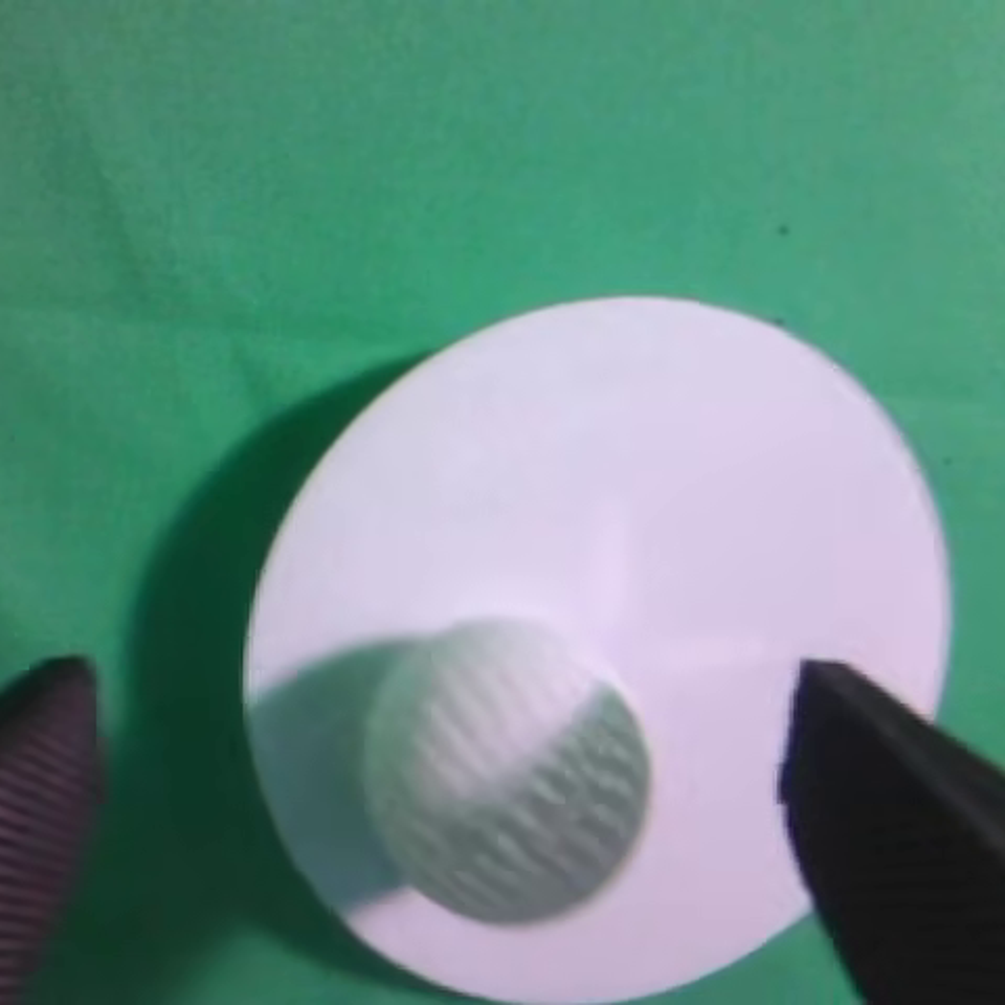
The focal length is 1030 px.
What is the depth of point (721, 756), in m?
0.176
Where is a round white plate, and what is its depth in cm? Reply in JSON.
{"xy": [683, 482], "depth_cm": 16.9}
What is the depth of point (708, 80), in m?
0.175
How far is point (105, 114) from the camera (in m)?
0.174
